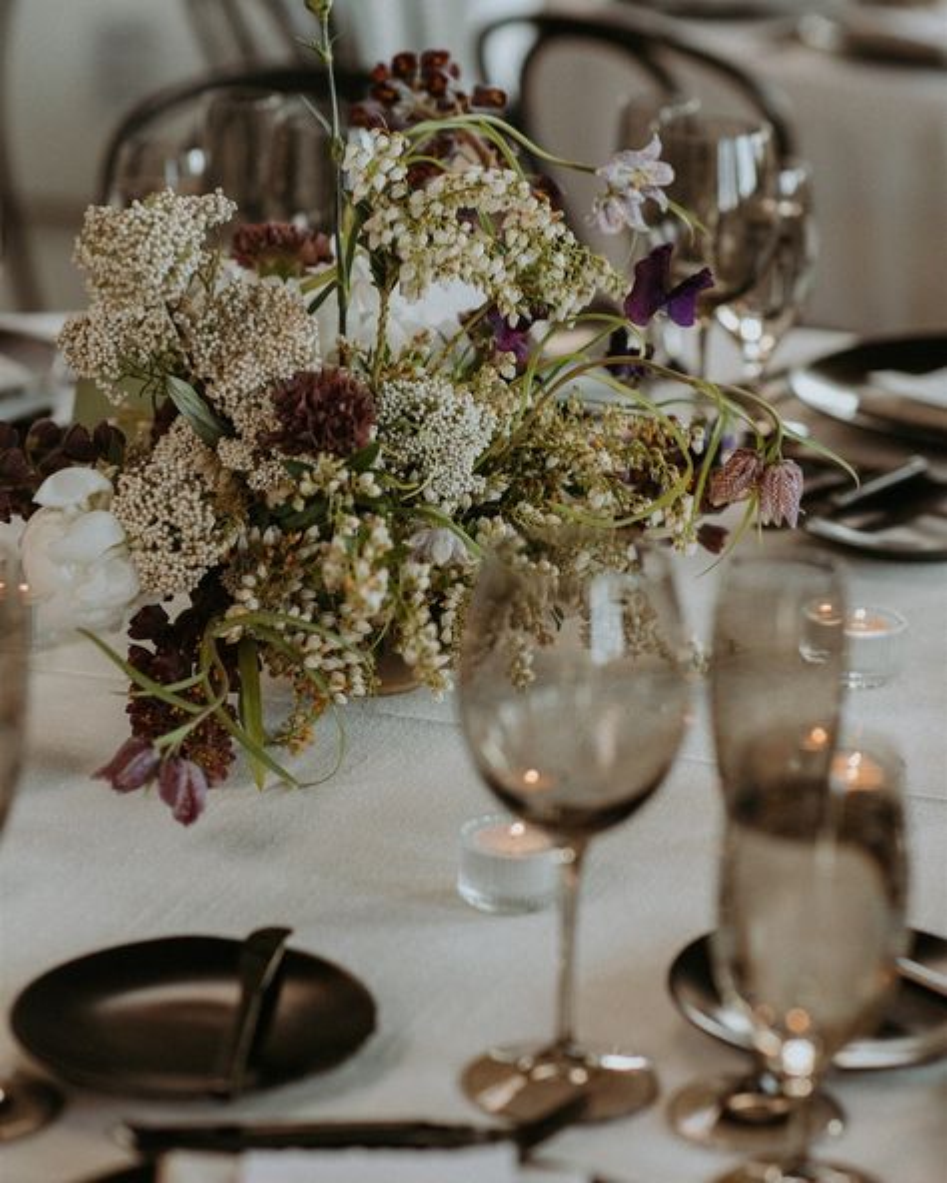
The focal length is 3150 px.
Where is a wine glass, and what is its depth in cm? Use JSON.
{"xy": [806, 724], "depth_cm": 127.8}
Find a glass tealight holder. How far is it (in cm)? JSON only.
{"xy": [506, 866], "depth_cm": 130.9}
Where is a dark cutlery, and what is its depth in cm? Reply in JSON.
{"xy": [344, 1136], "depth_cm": 108.1}
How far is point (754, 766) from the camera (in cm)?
111.4
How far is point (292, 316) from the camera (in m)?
1.42
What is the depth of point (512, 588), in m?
1.18
